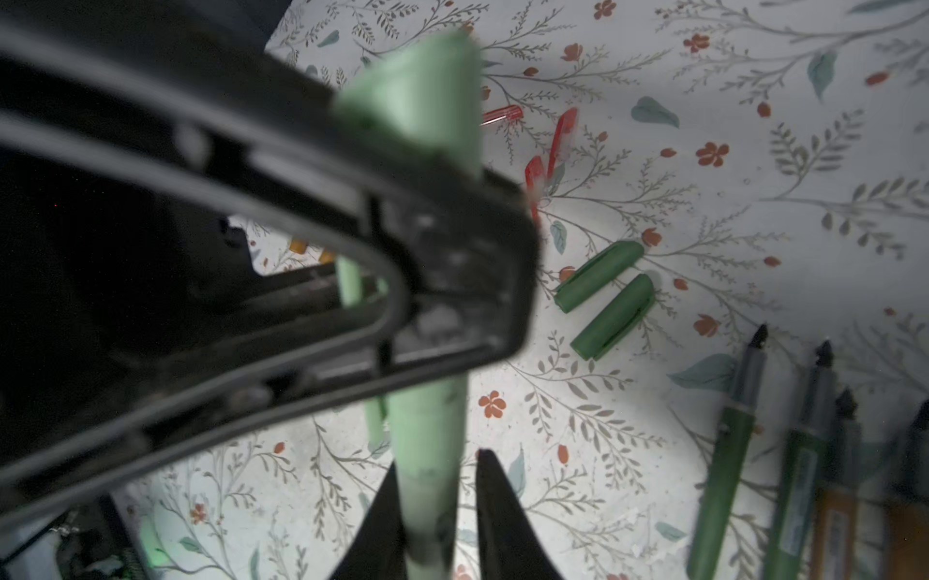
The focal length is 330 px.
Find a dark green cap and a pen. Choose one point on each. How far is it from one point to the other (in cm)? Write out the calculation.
Dark green cap: at (605, 267), depth ≈ 19.8 cm
Pen: at (808, 438), depth ≈ 14.9 cm
Offset across the image ≈ 10.3 cm
Depth offset = 19.8 - 14.9 = 4.9 cm
Total distance = √(offset across the image² + depth offset²) = √(10.3² + 4.9²) = 11.4 cm
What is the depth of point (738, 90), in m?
0.204
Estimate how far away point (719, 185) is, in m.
0.195
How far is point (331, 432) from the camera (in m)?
0.249
